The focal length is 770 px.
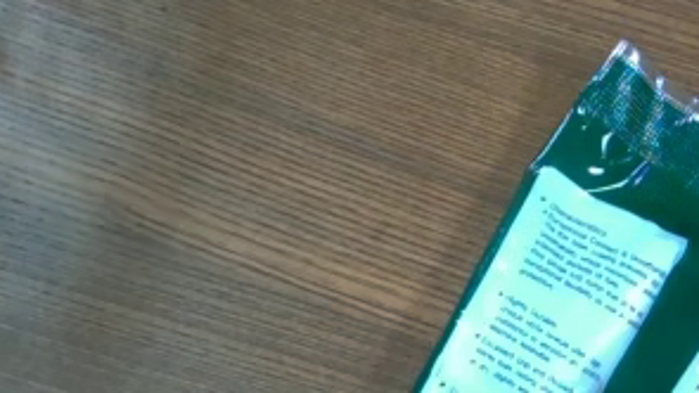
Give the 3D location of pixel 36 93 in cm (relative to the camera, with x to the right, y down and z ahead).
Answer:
(-10.6, -3.5, 26.1)

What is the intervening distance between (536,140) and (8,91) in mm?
180

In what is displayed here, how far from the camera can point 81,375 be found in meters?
0.24

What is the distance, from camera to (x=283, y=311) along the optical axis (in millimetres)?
251

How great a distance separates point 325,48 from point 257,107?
0.03 m

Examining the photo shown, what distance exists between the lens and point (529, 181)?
254 millimetres

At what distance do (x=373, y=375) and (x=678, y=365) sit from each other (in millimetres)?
97

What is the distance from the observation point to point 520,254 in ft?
0.80

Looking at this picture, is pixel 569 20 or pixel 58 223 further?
pixel 569 20

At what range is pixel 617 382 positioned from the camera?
0.24 m

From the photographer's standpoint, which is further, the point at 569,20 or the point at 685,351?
the point at 569,20

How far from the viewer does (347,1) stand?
10.70 inches

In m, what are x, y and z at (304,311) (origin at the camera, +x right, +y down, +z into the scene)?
(-0.015, 0.038, 0.251)

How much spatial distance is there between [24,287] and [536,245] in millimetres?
167

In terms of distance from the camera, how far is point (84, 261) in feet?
0.82

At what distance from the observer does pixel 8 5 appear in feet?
0.87

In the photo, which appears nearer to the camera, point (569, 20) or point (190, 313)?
point (190, 313)

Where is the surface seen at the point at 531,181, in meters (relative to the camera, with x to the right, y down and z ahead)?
(0.060, -0.005, 0.254)

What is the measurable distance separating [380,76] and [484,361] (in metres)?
0.10

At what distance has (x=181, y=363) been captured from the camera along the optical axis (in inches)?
9.71

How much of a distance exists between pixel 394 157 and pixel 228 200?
57 mm
